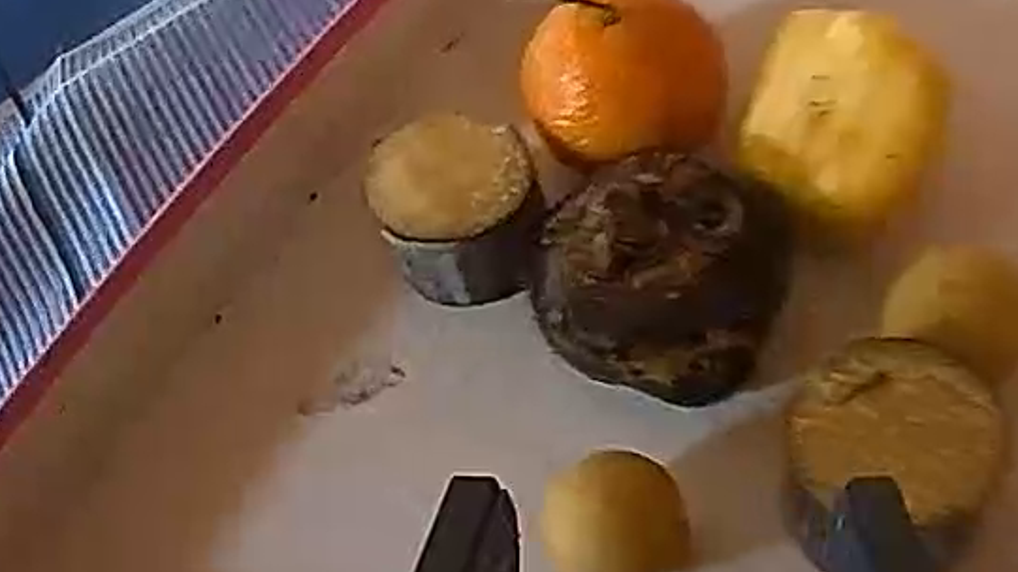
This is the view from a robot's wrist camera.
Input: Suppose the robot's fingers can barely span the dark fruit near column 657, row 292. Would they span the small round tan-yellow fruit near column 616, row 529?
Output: yes
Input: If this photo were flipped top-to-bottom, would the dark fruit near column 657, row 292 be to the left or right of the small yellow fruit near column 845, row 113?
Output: left
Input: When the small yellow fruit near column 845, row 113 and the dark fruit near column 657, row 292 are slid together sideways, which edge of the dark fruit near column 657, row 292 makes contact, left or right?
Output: right
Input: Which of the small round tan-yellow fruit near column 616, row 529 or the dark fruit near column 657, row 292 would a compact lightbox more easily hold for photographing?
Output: the small round tan-yellow fruit
